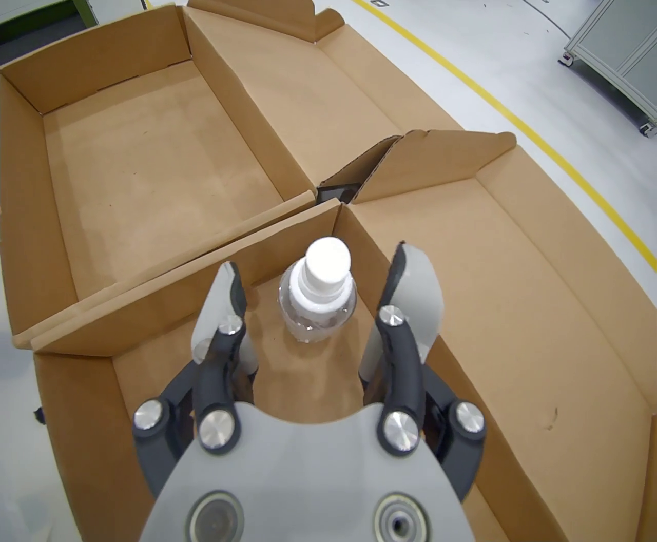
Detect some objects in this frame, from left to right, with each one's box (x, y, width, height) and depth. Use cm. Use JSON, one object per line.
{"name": "brown cardboard box", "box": [0, 0, 459, 347], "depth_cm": 26.6}
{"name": "brown cardboard box", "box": [33, 131, 624, 411], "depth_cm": 18.9}

